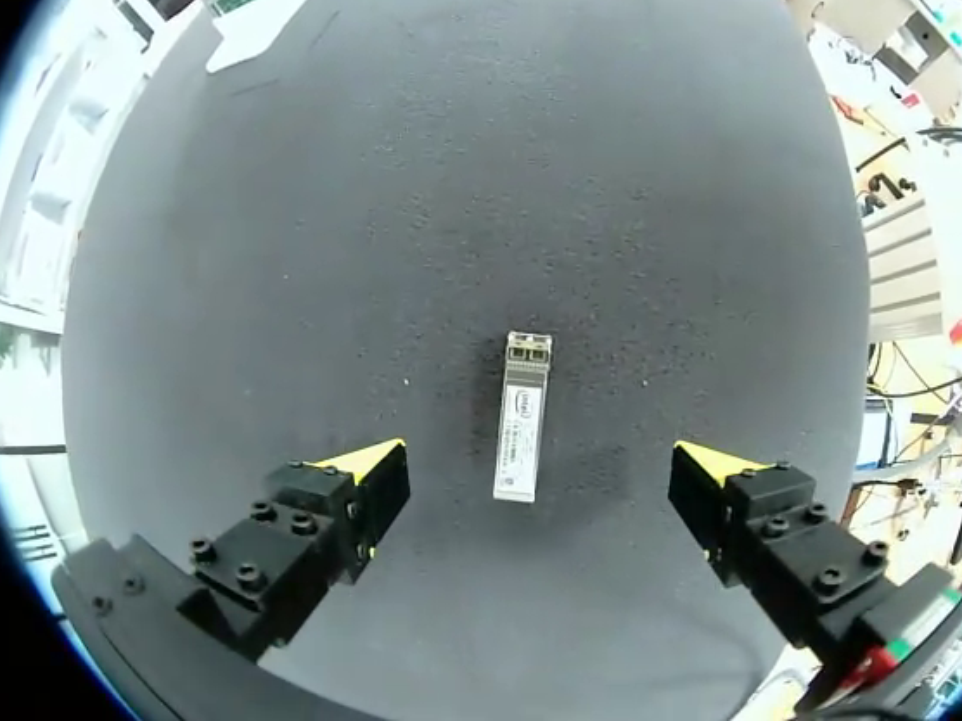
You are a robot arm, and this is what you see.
For my lab report, what is the width of the module?
=> 13 mm
Find the distance between the module and the camera.
=> 110 mm
Length of the straight line joining the module at pixel (521, 417) and the dark tabletop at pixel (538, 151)?
=> 97 mm
